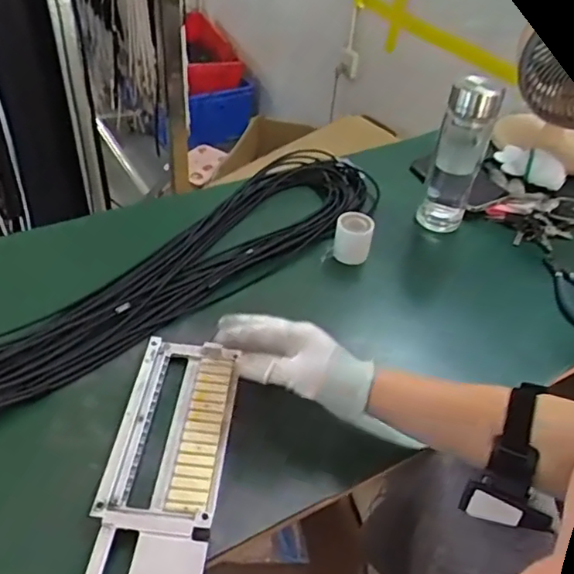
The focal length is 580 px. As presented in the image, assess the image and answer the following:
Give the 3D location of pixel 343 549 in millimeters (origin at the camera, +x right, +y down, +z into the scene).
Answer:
(89, 413, 916)

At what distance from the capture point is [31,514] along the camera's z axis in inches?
22.70

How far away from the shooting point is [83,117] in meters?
0.996

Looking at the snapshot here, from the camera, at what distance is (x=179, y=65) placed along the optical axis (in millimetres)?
1222

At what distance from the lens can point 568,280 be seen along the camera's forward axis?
773 mm

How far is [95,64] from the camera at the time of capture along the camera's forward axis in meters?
1.501

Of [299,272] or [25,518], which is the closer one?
[25,518]

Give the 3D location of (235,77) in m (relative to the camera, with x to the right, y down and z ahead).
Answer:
(-0.204, -0.828, 2.306)

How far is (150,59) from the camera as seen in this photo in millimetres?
1200

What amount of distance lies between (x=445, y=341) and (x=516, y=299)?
0.122 m

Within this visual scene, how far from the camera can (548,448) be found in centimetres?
49.2

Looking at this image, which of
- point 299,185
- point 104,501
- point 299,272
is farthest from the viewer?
point 299,185

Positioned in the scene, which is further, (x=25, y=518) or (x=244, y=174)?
(x=244, y=174)

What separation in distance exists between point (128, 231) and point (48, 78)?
385mm

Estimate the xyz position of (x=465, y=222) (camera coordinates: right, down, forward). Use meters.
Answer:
(0.262, -0.095, 0.855)

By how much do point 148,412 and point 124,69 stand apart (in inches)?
38.43

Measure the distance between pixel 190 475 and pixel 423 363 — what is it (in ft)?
1.137

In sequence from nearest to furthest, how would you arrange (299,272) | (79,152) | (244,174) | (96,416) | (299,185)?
(96,416) → (299,272) → (299,185) → (79,152) → (244,174)

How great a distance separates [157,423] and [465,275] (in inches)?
18.00

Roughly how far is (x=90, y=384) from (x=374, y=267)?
0.378 meters

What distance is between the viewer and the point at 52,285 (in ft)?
2.430

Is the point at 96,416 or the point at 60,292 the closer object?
the point at 96,416

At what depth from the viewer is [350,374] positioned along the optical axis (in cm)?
54.4
